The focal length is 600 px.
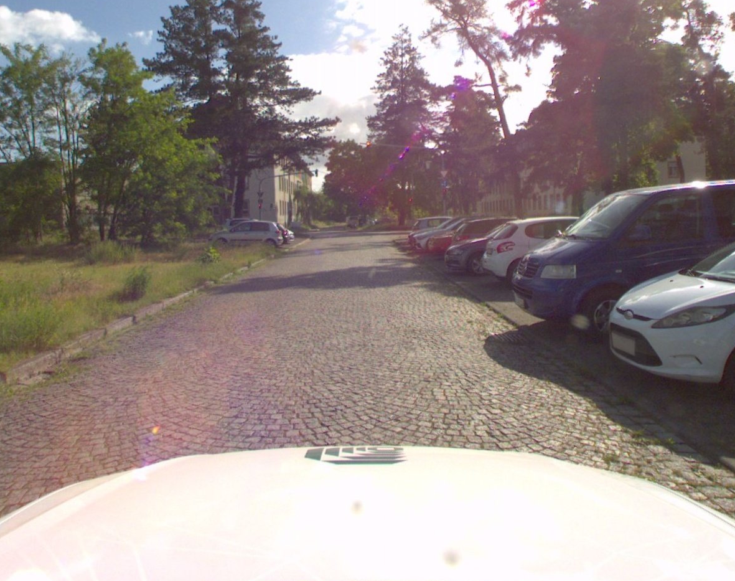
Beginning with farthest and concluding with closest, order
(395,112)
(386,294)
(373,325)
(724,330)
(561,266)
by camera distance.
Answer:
(395,112)
(386,294)
(373,325)
(561,266)
(724,330)

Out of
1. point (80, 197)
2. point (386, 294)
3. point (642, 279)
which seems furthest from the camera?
point (80, 197)

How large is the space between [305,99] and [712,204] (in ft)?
154

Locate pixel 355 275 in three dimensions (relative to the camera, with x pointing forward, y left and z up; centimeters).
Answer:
(1596, 37, 42)

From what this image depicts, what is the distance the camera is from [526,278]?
323 inches

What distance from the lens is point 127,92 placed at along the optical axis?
28.0m

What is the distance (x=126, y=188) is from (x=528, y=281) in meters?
23.6

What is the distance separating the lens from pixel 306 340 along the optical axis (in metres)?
7.62

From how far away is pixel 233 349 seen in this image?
7.34 meters

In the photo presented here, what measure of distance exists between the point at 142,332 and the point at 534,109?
93.5ft

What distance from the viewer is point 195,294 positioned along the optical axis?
13.5 m

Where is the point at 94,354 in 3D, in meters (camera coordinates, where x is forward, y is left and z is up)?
(7.78, 3.52, -0.78)

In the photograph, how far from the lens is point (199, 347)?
761 centimetres

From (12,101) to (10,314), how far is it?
23.3 meters

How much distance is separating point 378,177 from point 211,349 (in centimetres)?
6754

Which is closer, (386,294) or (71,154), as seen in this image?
(386,294)

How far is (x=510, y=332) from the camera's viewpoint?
28.5 ft

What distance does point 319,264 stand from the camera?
19847 mm

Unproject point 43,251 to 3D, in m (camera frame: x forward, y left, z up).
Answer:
(24.42, 13.40, 1.61)

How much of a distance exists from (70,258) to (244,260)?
737cm

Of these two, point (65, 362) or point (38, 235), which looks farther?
point (38, 235)

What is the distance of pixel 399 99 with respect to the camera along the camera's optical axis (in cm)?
7117

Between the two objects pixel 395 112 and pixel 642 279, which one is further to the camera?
pixel 395 112
